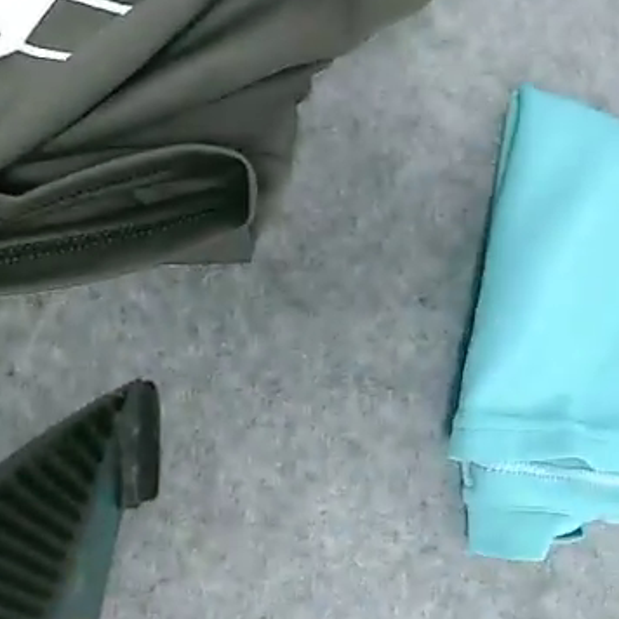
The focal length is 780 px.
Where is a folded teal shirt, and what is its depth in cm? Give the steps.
Position in the image: (614, 352)
Edge pixels: (605, 113), (605, 522)
Size in pixels = 522 - 113 = 409 px
True size ~ 16.3 cm
Distance from the camera = focal length * true size / size in pixels = 780 * 16.3 / 409 = 31.1 cm
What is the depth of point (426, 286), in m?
0.31
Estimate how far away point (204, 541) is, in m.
0.28
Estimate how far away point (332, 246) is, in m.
0.29
